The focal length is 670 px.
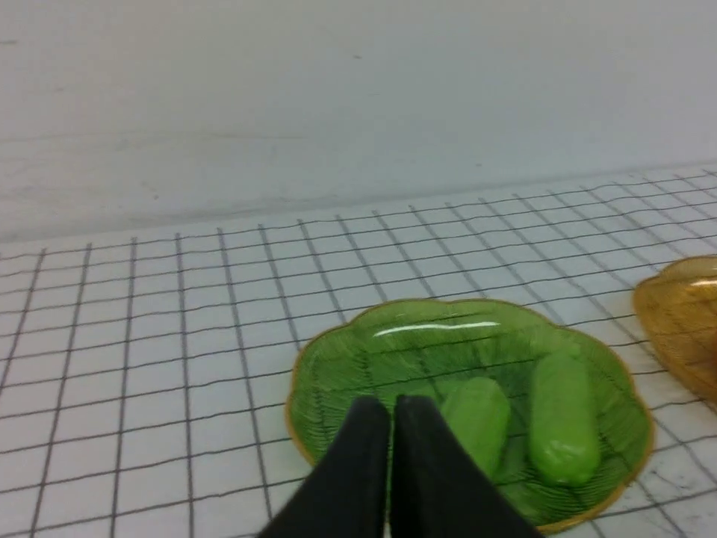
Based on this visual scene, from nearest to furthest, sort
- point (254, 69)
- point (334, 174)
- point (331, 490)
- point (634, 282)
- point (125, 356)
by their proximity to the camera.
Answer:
point (331, 490) → point (125, 356) → point (634, 282) → point (254, 69) → point (334, 174)

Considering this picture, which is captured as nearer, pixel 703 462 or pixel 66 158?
pixel 703 462

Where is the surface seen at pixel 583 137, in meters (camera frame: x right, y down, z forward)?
(0.306, -0.179, 0.913)

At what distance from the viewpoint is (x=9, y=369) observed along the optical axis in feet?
1.890

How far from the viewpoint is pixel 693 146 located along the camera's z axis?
3.147 feet

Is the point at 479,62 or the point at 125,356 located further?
the point at 479,62

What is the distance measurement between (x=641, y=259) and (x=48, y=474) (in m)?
0.590

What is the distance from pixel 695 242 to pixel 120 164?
65.9 cm

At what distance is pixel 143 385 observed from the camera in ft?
1.806

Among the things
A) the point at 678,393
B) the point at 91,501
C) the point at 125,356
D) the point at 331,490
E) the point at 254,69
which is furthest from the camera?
the point at 254,69

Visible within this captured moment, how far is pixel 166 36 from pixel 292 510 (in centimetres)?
73.4

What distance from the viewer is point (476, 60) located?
0.823 meters

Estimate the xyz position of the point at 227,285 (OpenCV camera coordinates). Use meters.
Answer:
(-0.134, 0.017, 0.692)

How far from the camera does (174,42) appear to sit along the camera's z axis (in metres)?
0.736

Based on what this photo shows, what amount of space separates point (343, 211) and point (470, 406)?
0.445m

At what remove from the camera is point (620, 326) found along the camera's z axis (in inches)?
23.78

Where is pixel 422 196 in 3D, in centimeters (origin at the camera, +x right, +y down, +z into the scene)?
(8.4, -9.6, 88.5)

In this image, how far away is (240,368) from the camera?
56.9 cm

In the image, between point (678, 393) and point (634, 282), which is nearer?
point (678, 393)

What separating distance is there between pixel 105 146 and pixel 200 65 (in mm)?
143

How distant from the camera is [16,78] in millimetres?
719

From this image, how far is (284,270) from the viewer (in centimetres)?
71.8

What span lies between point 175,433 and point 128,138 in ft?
1.330
